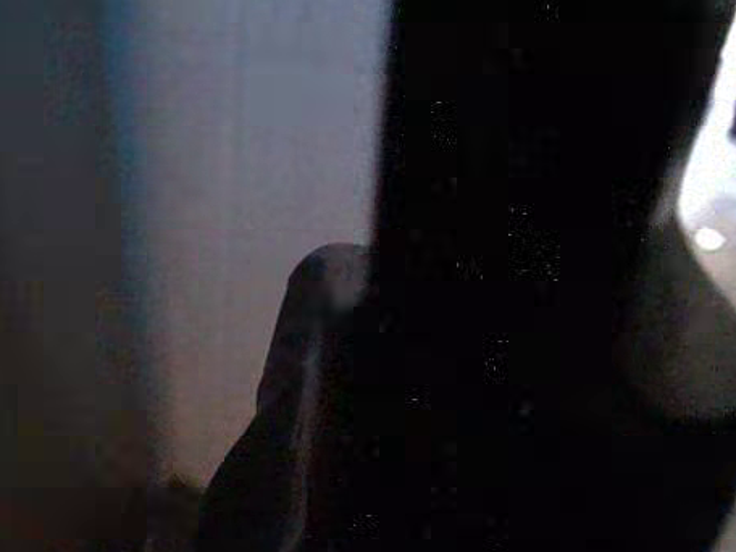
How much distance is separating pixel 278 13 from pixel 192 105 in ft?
0.430

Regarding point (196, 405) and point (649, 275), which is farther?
point (196, 405)

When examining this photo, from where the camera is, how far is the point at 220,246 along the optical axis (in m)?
0.733

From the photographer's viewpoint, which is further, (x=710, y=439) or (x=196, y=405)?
(x=196, y=405)

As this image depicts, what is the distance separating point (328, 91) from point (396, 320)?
1.916ft

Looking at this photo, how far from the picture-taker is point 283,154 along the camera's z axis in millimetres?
658

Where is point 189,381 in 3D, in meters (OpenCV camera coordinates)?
(-0.233, 0.138, 0.847)

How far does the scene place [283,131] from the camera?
64.5 centimetres

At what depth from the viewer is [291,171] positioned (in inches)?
26.15

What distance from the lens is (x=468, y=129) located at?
0.177 ft

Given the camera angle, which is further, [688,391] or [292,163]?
[292,163]

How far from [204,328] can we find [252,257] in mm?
131

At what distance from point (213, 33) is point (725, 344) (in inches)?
24.76

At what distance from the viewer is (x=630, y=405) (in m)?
0.050

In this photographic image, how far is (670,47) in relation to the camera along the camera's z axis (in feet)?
0.197

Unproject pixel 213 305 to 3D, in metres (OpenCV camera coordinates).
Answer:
(-0.184, 0.036, 0.779)

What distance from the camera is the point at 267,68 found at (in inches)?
24.29

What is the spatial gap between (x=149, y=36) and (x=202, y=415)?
482 millimetres

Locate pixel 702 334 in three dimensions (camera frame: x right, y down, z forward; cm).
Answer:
(2.6, 0.5, 5.1)

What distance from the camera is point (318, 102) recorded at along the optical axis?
0.621m

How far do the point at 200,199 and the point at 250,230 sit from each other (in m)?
0.062
